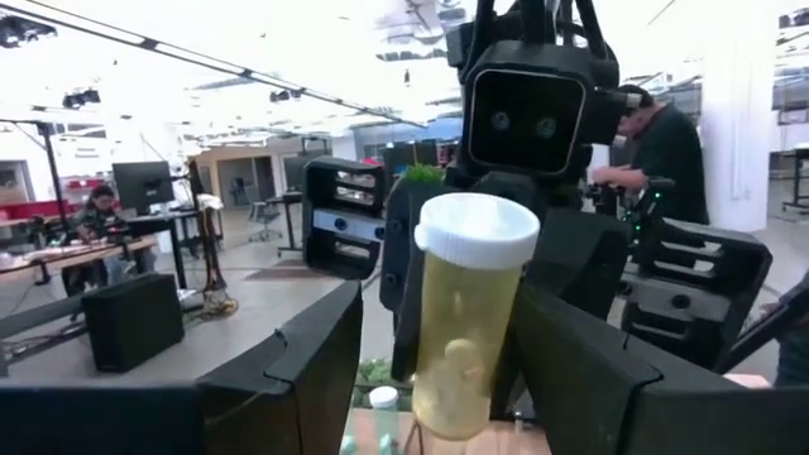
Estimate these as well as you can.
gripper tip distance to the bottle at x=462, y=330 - 0.019 m.
